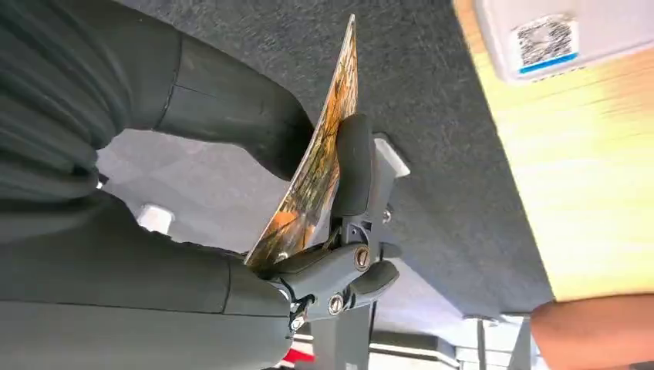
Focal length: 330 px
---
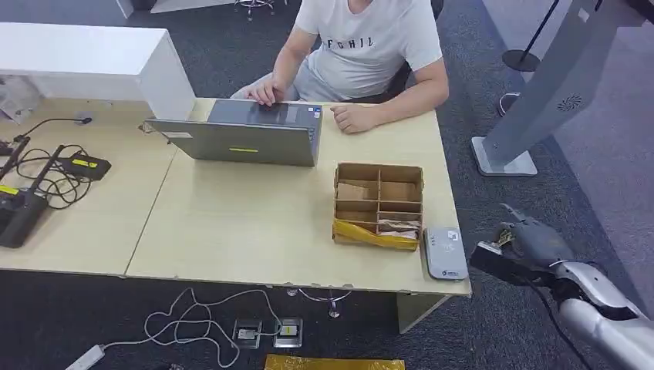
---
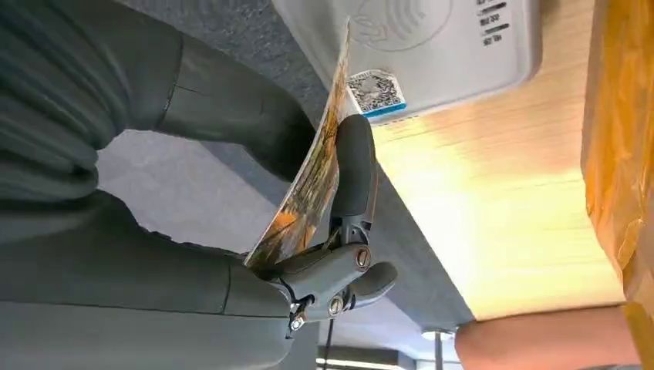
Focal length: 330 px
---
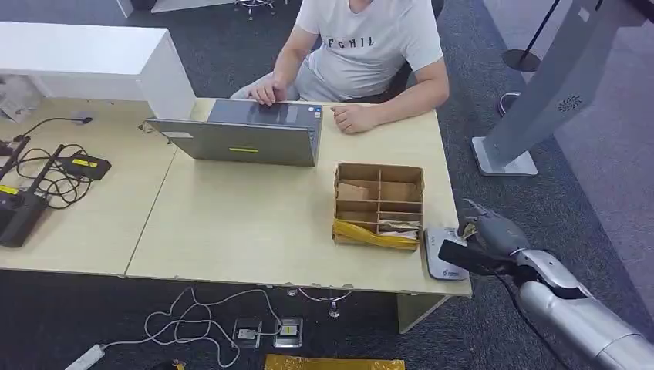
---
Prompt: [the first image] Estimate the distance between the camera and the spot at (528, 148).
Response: 23.4cm

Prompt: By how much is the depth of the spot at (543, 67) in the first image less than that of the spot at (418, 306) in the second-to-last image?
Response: 290.6cm

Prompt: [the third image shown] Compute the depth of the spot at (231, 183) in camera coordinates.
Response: 175.1cm

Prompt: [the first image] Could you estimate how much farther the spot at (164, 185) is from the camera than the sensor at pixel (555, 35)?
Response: 211.8cm

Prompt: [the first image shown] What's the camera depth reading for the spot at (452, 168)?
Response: 149.6cm

